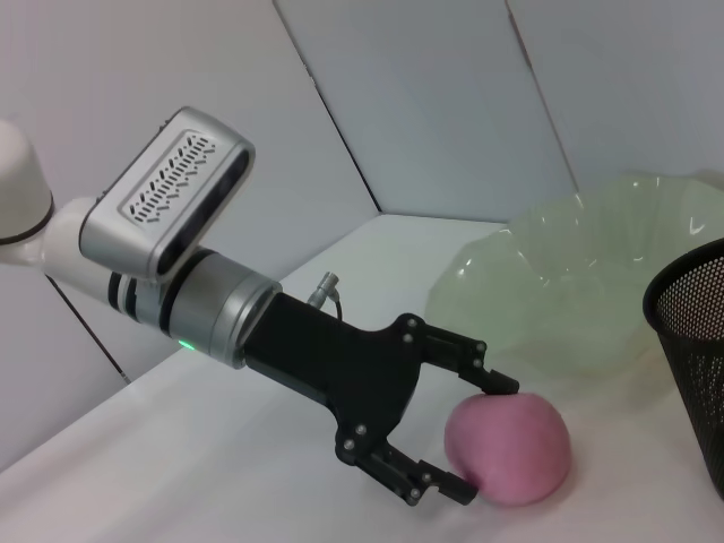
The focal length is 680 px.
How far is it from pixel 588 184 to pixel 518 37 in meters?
0.14

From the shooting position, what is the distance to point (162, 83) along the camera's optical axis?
821mm

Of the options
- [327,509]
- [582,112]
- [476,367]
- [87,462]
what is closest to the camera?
[476,367]

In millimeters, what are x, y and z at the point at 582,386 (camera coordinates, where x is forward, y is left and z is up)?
(445, -137, -73)

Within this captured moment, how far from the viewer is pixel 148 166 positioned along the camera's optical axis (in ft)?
1.03

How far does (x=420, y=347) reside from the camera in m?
0.37

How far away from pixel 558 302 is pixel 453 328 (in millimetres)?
90

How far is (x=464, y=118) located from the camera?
68.3cm

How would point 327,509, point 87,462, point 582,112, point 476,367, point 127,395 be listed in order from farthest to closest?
point 127,395 → point 87,462 → point 582,112 → point 327,509 → point 476,367

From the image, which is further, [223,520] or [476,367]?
[223,520]

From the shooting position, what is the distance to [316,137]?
920mm

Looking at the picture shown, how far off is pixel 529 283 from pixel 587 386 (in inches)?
5.19

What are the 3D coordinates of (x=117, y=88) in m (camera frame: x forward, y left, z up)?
(0.800, 0.292, 0.214)

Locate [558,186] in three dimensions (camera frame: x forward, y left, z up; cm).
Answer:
(62.9, -17.3, 8.0)

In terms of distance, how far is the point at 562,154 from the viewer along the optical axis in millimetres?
599

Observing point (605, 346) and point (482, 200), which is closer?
point (605, 346)

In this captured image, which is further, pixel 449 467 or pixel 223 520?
pixel 223 520

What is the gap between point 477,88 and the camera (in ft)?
2.10

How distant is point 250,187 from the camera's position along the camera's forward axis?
0.89m

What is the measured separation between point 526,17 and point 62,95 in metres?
0.52

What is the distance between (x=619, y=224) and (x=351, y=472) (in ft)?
0.91

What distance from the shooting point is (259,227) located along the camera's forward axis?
909mm

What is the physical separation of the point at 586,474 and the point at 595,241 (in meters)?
0.23
